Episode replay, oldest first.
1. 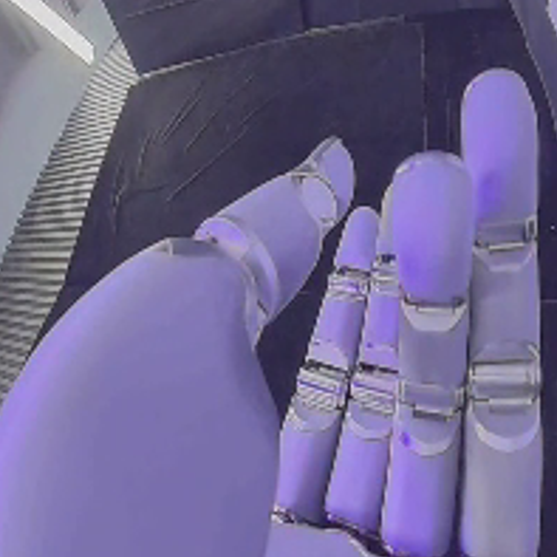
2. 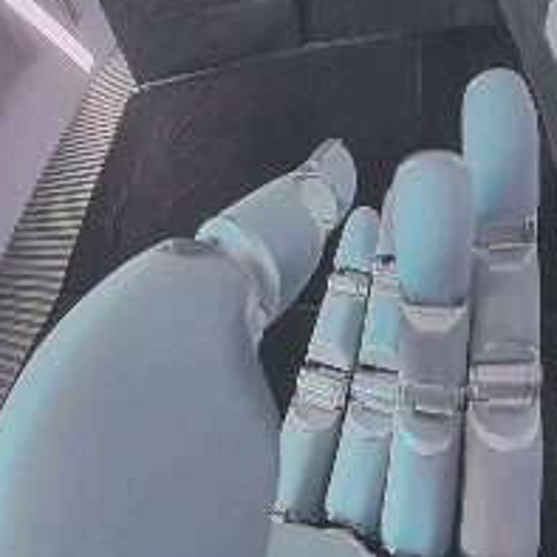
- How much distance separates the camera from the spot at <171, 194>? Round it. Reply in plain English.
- About 1.2 metres from the camera.
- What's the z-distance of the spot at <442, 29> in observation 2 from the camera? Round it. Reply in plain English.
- I'd estimate 1.2 metres.
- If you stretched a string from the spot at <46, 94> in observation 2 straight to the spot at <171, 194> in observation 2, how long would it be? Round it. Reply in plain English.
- About 1.4 metres apart.
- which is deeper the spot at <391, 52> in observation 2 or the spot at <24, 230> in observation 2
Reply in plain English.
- Probably the spot at <24, 230> in observation 2.
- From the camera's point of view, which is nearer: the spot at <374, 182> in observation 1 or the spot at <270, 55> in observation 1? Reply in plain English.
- The spot at <374, 182> in observation 1.
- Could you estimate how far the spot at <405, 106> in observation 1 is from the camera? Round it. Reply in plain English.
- I'd say 1.0 metres.
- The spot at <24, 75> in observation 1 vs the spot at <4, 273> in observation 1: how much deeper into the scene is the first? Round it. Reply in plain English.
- The spot at <24, 75> in observation 1 is 0.4 metres farther back.
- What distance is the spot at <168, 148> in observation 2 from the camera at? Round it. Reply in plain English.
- 1.3 metres or so.
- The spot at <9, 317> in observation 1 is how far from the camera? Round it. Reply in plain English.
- 1.3 metres from the camera.
